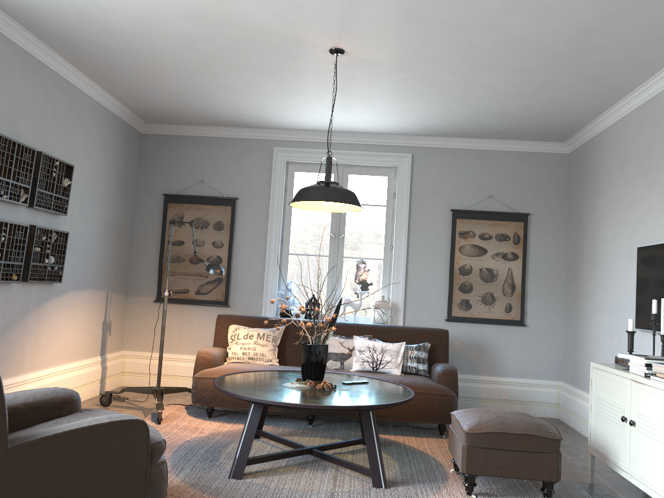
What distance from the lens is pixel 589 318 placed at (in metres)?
5.10

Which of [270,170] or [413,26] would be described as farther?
[270,170]

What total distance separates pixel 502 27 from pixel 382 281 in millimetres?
3029

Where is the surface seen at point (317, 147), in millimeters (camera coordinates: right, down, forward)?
(-153, -1023, 6017)

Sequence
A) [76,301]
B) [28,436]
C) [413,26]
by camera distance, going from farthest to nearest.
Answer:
[76,301], [413,26], [28,436]

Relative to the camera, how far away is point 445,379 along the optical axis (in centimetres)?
463

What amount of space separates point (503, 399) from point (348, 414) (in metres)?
1.98

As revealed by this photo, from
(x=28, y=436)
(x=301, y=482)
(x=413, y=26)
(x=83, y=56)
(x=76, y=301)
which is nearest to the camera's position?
(x=28, y=436)

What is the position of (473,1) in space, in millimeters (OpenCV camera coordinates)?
(774, -1337, 3154)

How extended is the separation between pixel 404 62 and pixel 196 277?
10.3 feet

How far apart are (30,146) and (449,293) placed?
12.8ft

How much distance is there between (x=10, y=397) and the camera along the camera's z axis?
2645 millimetres

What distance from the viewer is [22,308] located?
4166mm

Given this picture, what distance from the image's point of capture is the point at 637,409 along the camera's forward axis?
10.1 ft

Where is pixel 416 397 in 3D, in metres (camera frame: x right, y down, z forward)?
(0.66, 1.18, 4.45)

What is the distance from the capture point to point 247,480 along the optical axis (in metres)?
3.25

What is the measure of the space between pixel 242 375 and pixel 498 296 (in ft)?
9.53

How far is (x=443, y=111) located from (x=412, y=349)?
6.90 feet

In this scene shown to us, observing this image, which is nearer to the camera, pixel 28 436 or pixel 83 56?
pixel 28 436

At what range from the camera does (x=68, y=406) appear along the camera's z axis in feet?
9.06

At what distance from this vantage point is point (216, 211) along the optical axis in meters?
5.98

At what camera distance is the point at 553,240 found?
5807 mm
